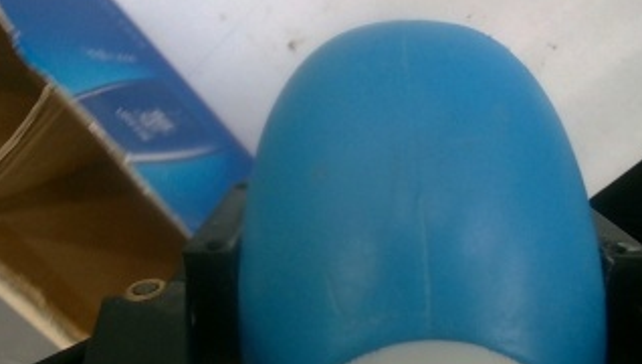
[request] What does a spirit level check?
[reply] It checks whether a surface is level or upright.
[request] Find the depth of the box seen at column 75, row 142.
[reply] The depth is 29.1 cm.
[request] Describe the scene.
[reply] A smooth, rounded blue object fills the middle of the view, with a pale part at its lower edge and black gripper parts on both sides. To the left is an open cardboard box with a blue printed side. The surface behind them is pale with a few dark specks.
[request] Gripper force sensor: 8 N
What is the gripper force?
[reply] The gripper force is 8 N.
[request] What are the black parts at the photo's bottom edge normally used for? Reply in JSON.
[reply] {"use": "gripping and holding objects"}
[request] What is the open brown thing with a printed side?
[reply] A cardboard box
